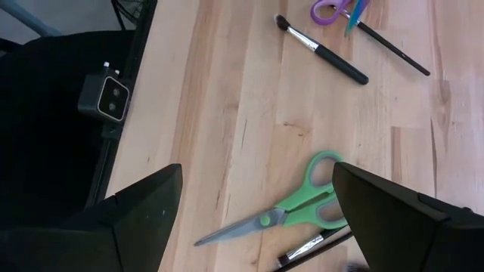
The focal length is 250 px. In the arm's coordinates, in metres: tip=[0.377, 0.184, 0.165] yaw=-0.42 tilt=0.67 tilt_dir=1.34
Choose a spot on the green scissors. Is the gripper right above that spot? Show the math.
Green scissors: at (286, 215)
Spot straight below the gripper: (274, 196)
Gap right in the picture ≈ 0.012 m
Gap up in the picture ≈ -0.020 m
Picture right, in the arm's axes = (cos(yaw), sin(yaw)) = (cos(-0.42), sin(-0.42)) = (0.913, -0.408)
Picture up, in the arm's axes = (-sin(yaw), cos(yaw)) = (0.408, 0.913)
Move = gap right × picture right + gap up × picture up = 0.012 × (0.913, -0.408) + (-0.020) × (0.408, 0.913) = (0.003, -0.023) m
Goal = tip + move = (0.377, 0.184) + (0.003, -0.023) = (0.380, 0.161) m
Distance to move = √(0.003² + (-0.023)²) = 0.023 m
Lined up (within 0.02 m)? 0.023 ≥ 0.02, so no
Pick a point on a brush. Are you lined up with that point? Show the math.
Brush: at (323, 52)
Spot straight below the gripper: (274, 196)
Gap right in the picture ≈ 0.066 m
Gap up in the picture ≈ 0.169 m
Picture right, in the arm's axes = (cos(yaw), sin(yaw)) = (cos(-0.42), sin(-0.42)) = (0.913, -0.408)
Picture up, in the arm's axes = (-sin(yaw), cos(yaw)) = (0.408, 0.913)
Move = gap right × picture right + gap up × picture up = 0.066 × (0.913, -0.408) + 0.169 × (0.408, 0.913) = (0.129, 0.127) m
Goal = tip + move = (0.377, 0.184) + (0.129, 0.127) = (0.506, 0.311) m
Distance to move = √(0.129² + 0.127²) = 0.181 m
Lined up (within 0.02 m)? 0.181 ≥ 0.02, so no
